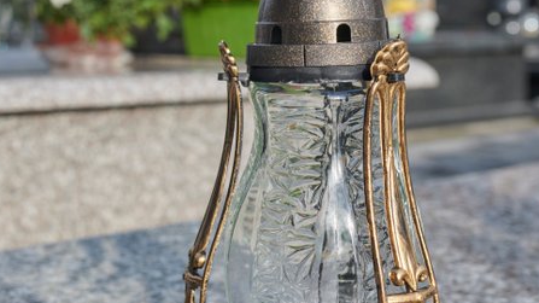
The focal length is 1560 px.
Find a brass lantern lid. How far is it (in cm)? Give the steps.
Location: (316, 29)
Endpoints: (249, 46), (384, 15)
Size in the image = sqrt((384 - 249)^2 + (46 - 15)^2) = 139 px
Real size ≈ 8.5 cm
Distance from the camera = focal length * real size / size in the image = 1560 * 8.5 / 139 = 95.4 cm
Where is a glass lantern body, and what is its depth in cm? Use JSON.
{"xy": [308, 244], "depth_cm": 98.3}
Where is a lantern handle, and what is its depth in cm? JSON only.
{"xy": [403, 246], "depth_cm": 94.1}
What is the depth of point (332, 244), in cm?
97.9
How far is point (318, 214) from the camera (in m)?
0.984
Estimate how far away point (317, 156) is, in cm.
99.0
